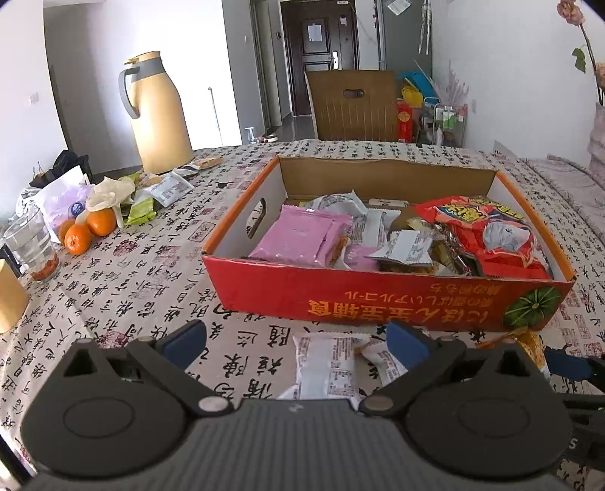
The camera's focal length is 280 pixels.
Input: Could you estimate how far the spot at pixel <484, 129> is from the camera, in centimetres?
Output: 133.0 centimetres
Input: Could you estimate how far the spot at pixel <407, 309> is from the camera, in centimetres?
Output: 20.3 centimetres
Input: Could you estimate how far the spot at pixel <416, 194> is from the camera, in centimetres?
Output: 36.8 centimetres
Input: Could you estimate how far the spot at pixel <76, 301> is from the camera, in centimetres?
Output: 28.3 centimetres
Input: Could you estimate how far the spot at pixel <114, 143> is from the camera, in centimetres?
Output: 286.7 centimetres
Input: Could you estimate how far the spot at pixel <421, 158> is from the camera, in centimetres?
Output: 53.7 centimetres
